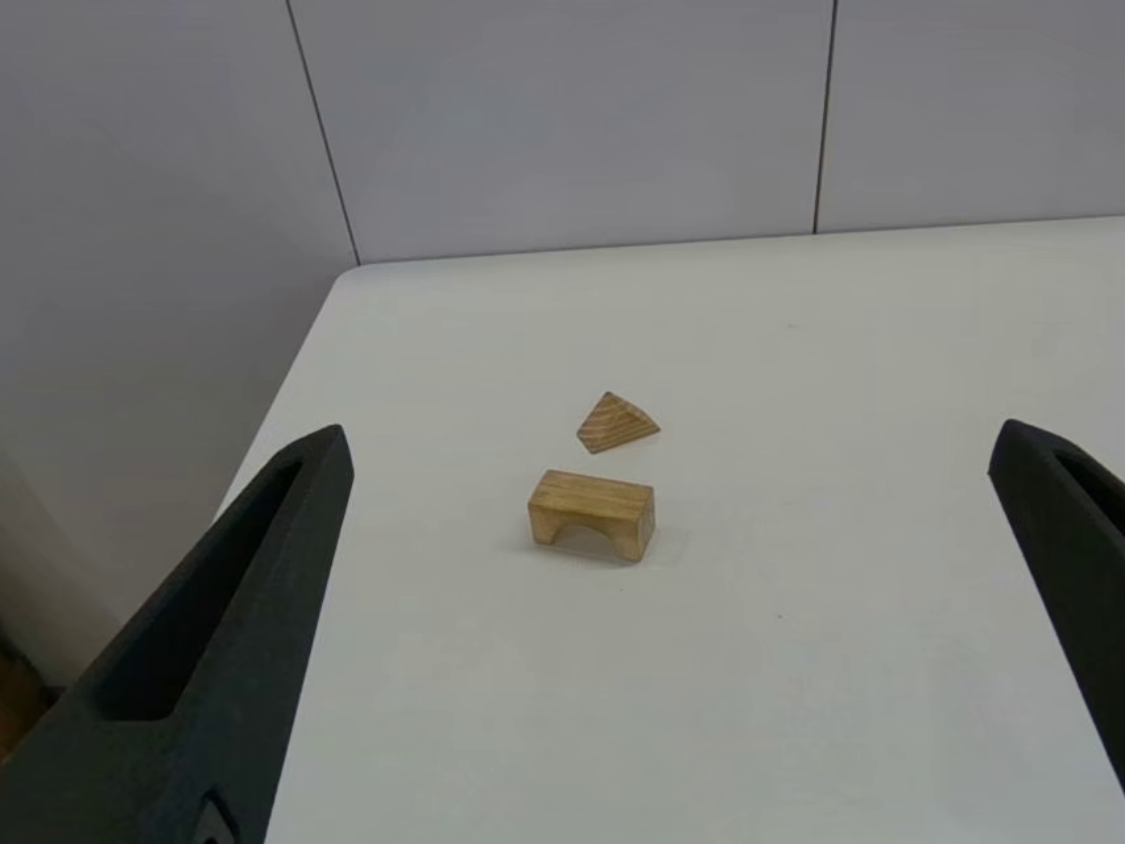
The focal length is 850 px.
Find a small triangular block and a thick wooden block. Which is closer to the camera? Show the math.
Small triangular block: pixel (617, 423), depth ≈ 53.2 cm
Thick wooden block: pixel (606, 505), depth ≈ 43.5 cm
Comparison: 43.5 < 53.2
Closer: thick wooden block
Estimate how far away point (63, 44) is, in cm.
62.4
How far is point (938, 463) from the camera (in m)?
0.496
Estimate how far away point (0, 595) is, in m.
1.057
